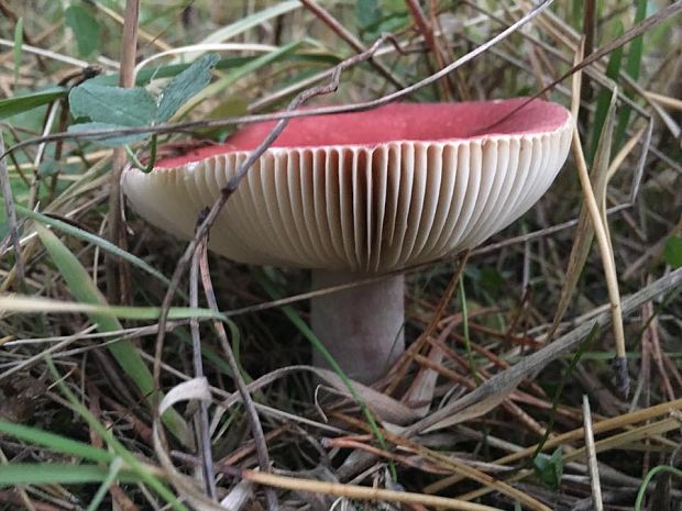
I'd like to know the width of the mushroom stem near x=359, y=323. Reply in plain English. The mushroom stem near x=359, y=323 is roughly 21 mm across.
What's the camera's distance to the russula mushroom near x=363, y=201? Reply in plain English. In this image, the depth of the russula mushroom near x=363, y=201 is roughly 191 mm.
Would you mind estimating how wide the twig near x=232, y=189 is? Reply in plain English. The twig near x=232, y=189 is roughly 2 mm across.
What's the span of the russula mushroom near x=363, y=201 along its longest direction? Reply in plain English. The real-world length of the russula mushroom near x=363, y=201 comes to approximately 81 mm.
